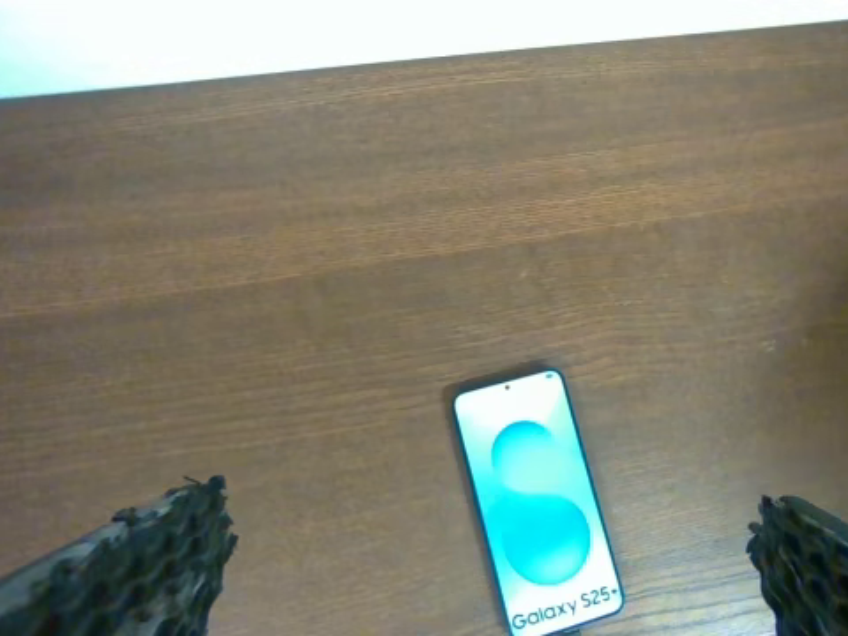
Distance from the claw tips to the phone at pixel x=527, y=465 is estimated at 0.28m.
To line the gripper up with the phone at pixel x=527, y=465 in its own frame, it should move 0.02m right and 0.17m down.
